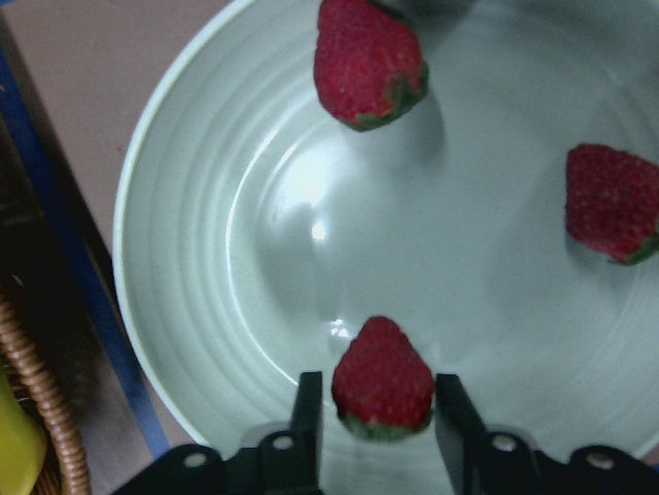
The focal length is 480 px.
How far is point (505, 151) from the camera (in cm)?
15.5
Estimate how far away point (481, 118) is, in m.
0.15
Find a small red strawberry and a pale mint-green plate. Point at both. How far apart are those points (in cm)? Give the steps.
Small red strawberry: pixel (612, 206), depth ~ 13.8 cm
Pale mint-green plate: pixel (273, 227), depth ~ 16.6 cm
Offset in the image plane ~ 10.1 cm
Depth offset = 16.6 - 13.8 = 2.8 cm
Distance = sqrt(offset in the image plane**2 + depth offset**2) = sqrt(10.1**2 + 2.8**2) = 10.5 cm
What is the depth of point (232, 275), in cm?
17.1
